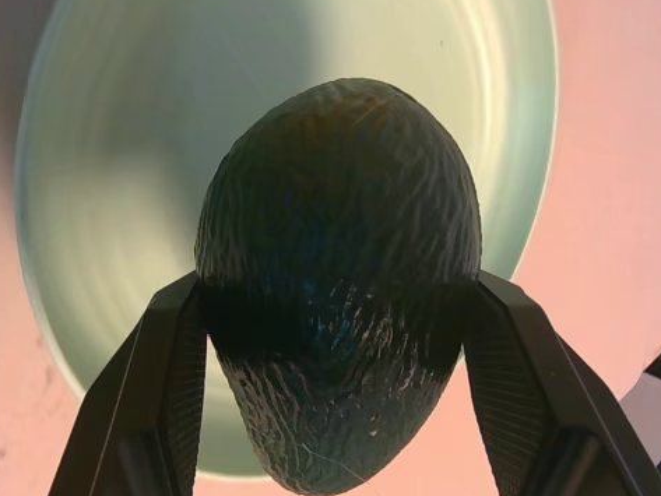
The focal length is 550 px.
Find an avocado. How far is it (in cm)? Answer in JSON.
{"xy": [338, 252], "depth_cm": 9.0}
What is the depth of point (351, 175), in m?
0.090
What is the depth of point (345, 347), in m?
0.094
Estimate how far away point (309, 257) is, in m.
0.090
